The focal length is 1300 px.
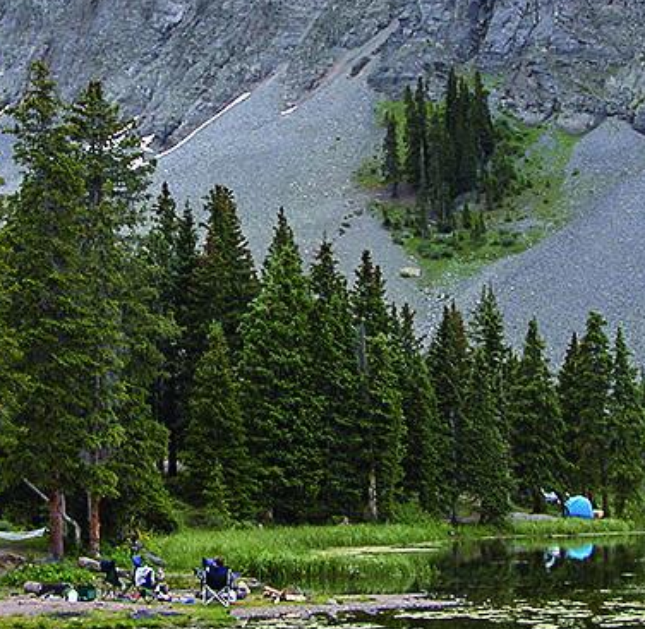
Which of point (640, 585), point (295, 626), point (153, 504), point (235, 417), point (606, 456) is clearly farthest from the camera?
point (606, 456)

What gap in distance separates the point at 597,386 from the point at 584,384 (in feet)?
3.16

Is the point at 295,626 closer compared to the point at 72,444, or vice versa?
the point at 295,626

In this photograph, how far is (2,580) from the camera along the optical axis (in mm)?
34937

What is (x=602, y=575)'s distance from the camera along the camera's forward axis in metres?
43.1

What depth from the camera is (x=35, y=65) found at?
41.6 m

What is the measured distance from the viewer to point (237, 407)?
184 ft

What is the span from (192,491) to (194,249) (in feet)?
61.6

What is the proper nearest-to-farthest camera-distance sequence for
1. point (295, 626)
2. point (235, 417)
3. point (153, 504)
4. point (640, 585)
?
point (295, 626) → point (640, 585) → point (153, 504) → point (235, 417)

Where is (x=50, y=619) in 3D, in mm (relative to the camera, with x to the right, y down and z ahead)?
(-6100, 6853, 28935)

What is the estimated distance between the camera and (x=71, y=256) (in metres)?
40.7

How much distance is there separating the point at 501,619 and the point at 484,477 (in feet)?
131

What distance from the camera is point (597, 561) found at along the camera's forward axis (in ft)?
163

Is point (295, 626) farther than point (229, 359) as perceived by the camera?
No

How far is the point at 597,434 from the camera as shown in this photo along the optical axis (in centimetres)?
7898

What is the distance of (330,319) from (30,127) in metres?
25.3

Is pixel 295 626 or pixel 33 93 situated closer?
pixel 295 626

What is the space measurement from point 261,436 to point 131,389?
1404 cm

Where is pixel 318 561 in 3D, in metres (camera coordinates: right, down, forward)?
(-0.19, 8.86, 47.06)

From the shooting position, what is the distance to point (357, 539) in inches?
2240

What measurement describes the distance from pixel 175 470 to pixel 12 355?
27361 mm

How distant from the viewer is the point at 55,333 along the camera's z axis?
3954 cm

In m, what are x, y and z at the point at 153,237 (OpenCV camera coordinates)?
(-8.29, -3.78, 63.10)
